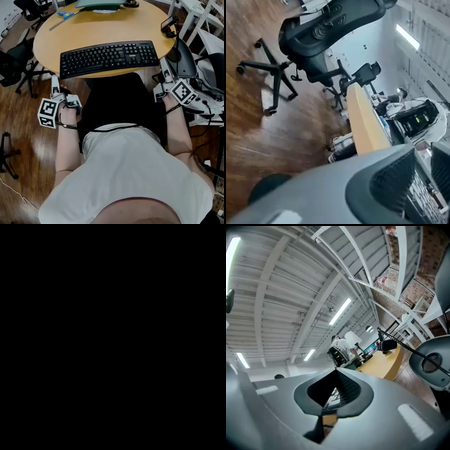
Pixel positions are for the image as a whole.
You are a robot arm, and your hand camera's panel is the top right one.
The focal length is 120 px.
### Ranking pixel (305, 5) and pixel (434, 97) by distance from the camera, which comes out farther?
Pixel (434, 97) is more distant.

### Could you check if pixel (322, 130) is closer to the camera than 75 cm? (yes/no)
No

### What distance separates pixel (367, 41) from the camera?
Its depth is about 382 cm.

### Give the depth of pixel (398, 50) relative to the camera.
It's roughly 412 cm from the lens.

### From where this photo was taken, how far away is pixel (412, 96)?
About 392 cm from the camera.

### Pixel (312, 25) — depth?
Estimated at 70 cm.

